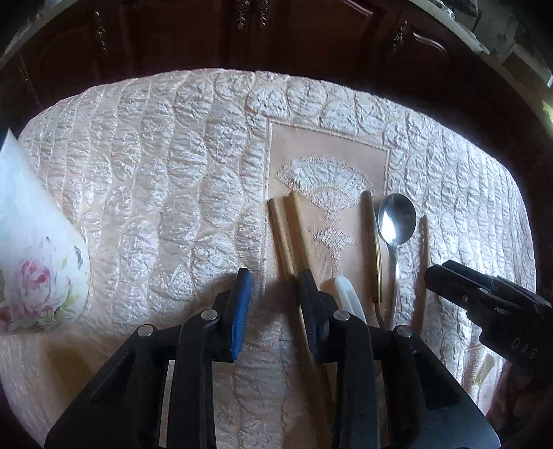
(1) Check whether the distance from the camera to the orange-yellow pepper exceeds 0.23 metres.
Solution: Can't see any orange-yellow pepper
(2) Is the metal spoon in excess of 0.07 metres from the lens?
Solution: Yes
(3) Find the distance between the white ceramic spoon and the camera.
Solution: 0.124 metres
